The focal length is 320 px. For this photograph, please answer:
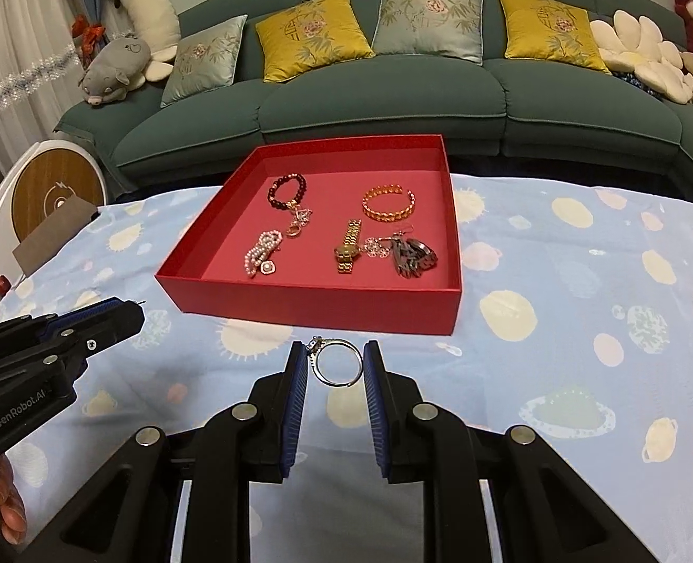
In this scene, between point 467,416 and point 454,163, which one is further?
point 454,163

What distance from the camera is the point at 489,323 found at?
220 millimetres

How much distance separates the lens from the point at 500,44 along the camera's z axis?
873 millimetres

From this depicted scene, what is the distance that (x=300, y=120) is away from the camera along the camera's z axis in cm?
81.2

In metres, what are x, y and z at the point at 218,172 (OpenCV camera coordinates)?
(-0.447, -0.380, 1.030)

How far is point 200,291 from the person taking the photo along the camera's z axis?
23.8cm

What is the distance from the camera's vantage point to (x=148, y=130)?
955 millimetres

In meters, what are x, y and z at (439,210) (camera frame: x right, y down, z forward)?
(0.096, -0.073, 0.318)

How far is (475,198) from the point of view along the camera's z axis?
321mm

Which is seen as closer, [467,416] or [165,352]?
[467,416]

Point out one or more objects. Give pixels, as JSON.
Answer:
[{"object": "silver ring", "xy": [338, 362]}]

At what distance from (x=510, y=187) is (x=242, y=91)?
1005 millimetres

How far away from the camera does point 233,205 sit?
1.145 ft

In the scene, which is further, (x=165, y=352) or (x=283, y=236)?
(x=283, y=236)

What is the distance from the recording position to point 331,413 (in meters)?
0.195

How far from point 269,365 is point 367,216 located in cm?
18.3

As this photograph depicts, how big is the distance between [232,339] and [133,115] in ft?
4.577

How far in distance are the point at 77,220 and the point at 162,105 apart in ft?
3.345
